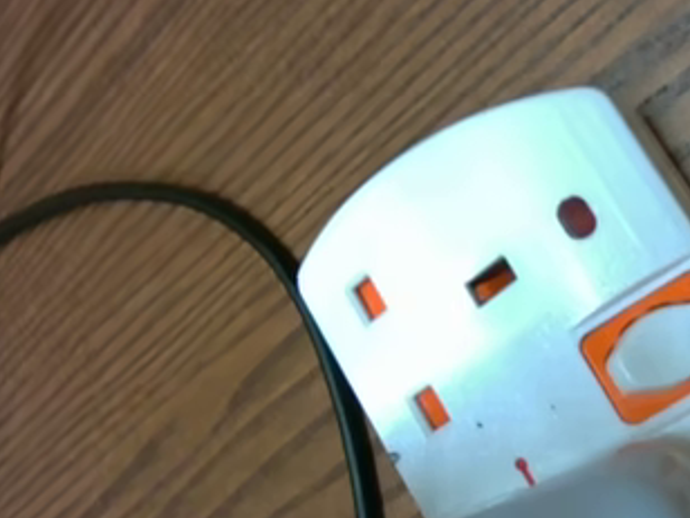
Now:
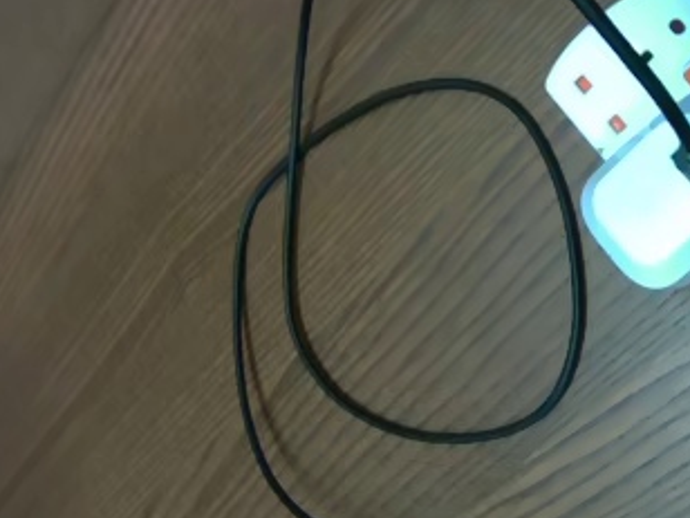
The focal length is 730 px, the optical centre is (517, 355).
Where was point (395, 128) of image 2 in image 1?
[106, 252]
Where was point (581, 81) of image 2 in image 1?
[366, 290]
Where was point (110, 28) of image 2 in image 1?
out of view
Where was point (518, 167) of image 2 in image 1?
[289, 381]
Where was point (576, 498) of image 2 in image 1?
out of view
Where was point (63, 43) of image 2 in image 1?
out of view
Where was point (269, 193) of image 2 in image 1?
out of view
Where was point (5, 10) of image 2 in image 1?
out of view
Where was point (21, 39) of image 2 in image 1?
out of view
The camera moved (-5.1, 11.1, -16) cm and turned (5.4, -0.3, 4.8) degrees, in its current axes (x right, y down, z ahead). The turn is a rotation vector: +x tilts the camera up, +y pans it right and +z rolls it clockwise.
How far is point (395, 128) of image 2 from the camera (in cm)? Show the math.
Same point in image 1: (106, 252)
Lens distortion: small
With the camera's turn undone = (106, 252) rotated by (-5.4, 0.3, -4.8) degrees = (109, 356)
Parallax in x = 109 - 395 = -286 px
Pixels from centre = 109 - 517 = -408 px
Depth = (focal length × move right - pixels from centre × move ahead) / parallax = (730 × (-5.1) - (-408) × (-16)) / (-286) = (-3723 - 6528) / (-286) = -10251 / (-286) = 35.8 cm
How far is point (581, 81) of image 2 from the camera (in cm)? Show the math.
Same point in image 1: (366, 290)
Lens distortion: small
With the camera's turn undone = (366, 290) rotated by (-5.4, 0.3, -4.8) degrees = (368, 372)
Parallax in y = 372 - 81 = 291 px
Pixels from centre = 372 - 355 = 17 px
Depth = (focal length × move down - pixels from centre × move ahead) / parallax = (730 × 11.1 - 17 × (-16)) / 291 = (8103 - (-272)) / 291 = 8375 / 291 = 28.8 cm
